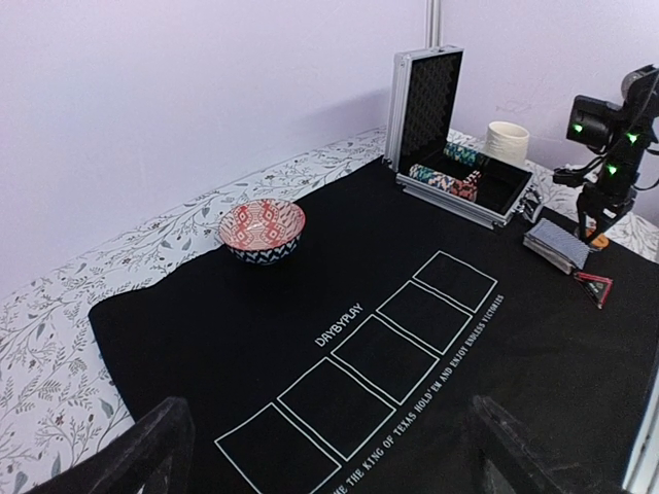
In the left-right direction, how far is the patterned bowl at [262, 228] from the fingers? Left: 9.7 cm
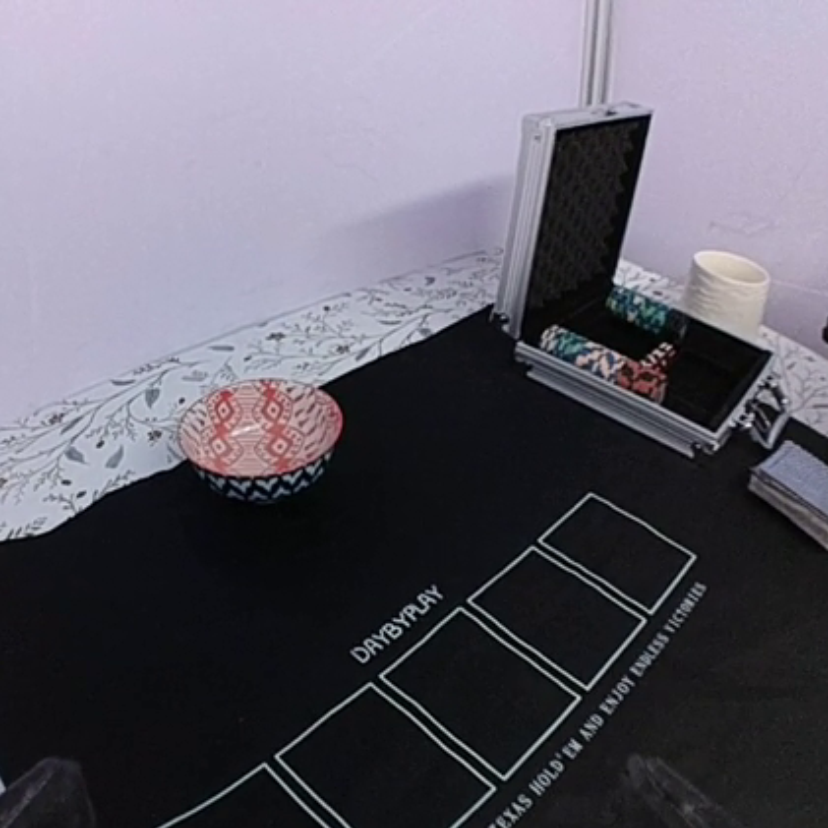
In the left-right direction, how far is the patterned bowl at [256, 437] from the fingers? Left: 7.4 cm
